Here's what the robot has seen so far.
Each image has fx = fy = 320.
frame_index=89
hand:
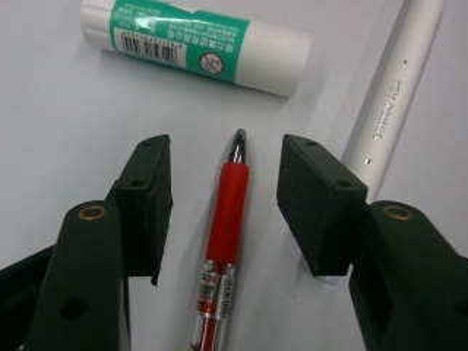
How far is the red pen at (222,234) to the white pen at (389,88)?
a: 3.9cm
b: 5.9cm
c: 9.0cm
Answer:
c
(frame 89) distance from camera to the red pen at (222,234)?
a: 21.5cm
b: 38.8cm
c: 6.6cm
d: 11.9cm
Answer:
d
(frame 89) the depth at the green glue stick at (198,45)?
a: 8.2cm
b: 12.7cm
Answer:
b
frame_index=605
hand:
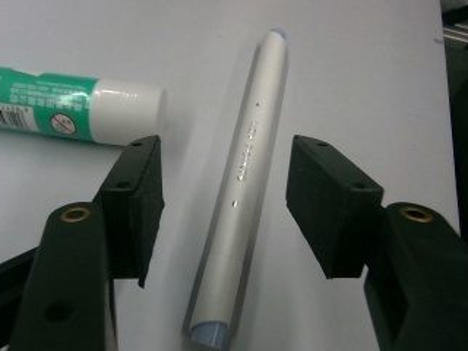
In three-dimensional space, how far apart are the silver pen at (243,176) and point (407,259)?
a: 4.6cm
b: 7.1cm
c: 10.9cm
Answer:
b
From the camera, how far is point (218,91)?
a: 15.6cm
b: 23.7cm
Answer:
a
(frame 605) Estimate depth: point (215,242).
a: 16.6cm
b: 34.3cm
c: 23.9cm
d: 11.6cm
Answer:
d
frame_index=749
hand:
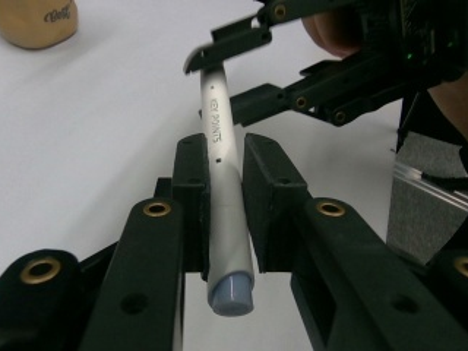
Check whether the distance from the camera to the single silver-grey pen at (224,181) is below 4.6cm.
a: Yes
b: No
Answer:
b
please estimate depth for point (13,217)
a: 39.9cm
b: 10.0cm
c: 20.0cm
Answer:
c
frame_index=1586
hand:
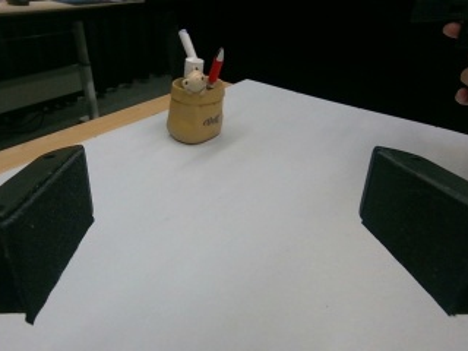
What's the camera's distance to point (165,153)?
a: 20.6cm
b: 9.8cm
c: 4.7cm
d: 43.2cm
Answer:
d
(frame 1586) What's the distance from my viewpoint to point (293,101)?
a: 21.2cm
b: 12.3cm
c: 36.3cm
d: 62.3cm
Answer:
d
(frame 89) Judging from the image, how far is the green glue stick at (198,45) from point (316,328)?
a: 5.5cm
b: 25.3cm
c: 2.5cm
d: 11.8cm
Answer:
d
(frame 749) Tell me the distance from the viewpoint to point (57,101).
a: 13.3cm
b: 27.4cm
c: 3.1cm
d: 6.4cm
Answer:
b
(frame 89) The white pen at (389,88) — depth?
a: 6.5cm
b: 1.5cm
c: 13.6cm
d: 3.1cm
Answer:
c
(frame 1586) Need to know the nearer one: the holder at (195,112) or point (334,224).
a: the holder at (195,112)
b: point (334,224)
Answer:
b
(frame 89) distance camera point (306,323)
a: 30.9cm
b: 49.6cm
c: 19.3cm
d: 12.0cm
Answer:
d
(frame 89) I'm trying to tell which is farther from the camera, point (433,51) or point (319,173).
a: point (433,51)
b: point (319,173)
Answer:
a
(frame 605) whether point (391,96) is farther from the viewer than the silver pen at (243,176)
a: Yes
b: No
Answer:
a
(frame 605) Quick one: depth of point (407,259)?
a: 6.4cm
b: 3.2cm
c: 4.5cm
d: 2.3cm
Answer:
a
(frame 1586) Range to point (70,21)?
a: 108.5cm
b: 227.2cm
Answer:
a
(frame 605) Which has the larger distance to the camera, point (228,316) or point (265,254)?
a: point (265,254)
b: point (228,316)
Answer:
a
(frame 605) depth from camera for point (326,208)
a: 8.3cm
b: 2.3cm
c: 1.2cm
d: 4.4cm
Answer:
a
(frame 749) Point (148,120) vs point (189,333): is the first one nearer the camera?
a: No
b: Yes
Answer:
a
